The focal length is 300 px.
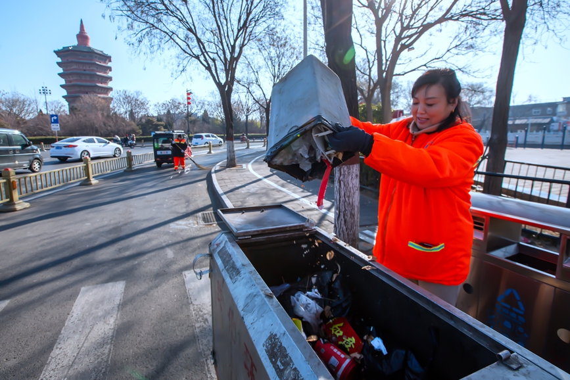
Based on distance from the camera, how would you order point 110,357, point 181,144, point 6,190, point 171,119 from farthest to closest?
1. point 171,119
2. point 181,144
3. point 6,190
4. point 110,357

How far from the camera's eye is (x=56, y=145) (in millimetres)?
17125

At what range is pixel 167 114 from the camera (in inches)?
2437

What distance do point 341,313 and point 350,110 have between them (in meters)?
3.49

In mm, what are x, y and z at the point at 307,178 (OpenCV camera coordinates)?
(134, -69, 1771)

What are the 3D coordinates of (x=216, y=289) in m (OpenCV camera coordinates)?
(-0.49, 0.71, 2.12)

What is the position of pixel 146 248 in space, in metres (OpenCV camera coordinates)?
(-2.36, 1.01, 5.07)

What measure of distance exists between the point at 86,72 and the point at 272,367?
8506 cm

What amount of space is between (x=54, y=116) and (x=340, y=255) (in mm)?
25544

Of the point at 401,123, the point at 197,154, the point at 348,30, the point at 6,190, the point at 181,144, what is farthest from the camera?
the point at 197,154

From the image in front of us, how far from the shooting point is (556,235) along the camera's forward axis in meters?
4.55

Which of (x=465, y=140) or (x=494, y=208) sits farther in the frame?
(x=494, y=208)

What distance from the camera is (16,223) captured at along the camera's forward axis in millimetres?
6395

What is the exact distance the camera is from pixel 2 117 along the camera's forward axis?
35.6 m

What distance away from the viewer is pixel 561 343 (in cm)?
208

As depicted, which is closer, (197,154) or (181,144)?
(181,144)

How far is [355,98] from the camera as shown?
14.8 feet

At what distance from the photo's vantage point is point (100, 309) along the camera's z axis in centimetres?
334

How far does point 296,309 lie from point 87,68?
85.9 metres

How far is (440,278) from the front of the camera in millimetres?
1729

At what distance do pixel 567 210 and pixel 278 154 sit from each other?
7.93 feet

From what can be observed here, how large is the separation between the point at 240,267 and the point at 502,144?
775 centimetres

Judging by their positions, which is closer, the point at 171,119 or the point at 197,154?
the point at 197,154
